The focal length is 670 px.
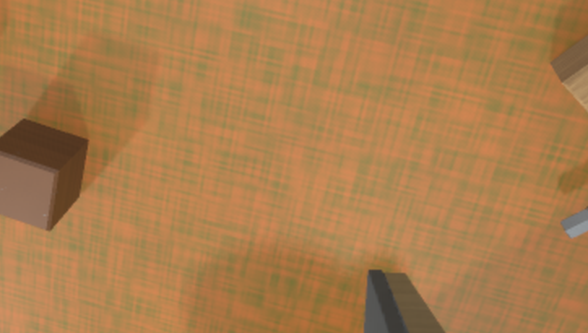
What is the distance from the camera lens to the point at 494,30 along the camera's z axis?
8.79 inches

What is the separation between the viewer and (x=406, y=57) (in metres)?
0.232

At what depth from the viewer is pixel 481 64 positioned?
0.753ft

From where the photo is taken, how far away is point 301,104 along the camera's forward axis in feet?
0.808

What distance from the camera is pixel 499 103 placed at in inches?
9.25

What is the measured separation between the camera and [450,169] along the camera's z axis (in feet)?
0.819

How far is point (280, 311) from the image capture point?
29.3 cm

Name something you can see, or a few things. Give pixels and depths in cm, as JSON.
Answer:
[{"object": "block", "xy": [34, 174], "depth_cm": 24.4}]
